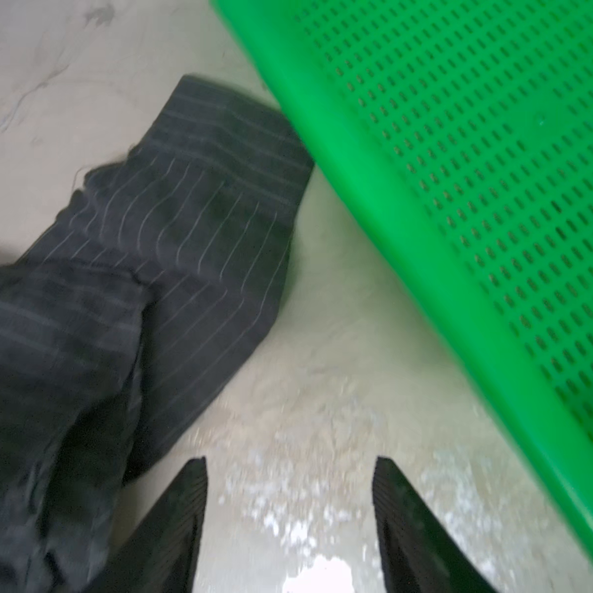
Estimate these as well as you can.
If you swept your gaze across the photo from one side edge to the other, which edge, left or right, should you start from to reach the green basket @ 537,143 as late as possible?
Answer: Left
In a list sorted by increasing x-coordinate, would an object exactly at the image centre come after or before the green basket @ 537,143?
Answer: Before
